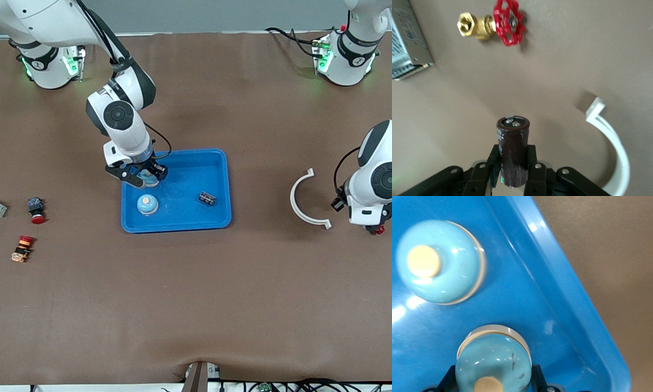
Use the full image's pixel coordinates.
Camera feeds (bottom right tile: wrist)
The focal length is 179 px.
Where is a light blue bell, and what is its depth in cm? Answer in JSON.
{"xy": [493, 371], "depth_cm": 11.9}
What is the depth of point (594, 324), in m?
0.12
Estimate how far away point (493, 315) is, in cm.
15.7
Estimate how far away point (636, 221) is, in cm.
14.2
